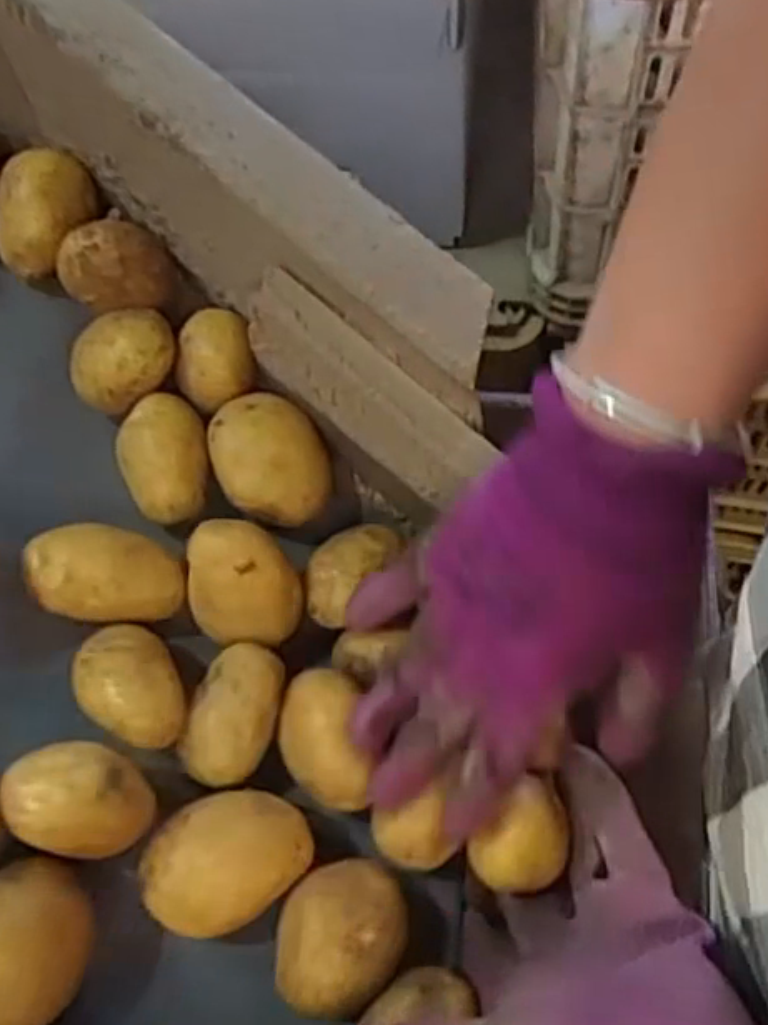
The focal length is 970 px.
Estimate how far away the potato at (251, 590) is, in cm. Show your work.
Edge pixels: (226, 518), (226, 646)
Real size ≈ 5.1 cm
Size in the image = 646 - 518 = 128 px
Depth = focal length × real size / size in the image = 970 × 5.1 / 128 = 38.6 cm
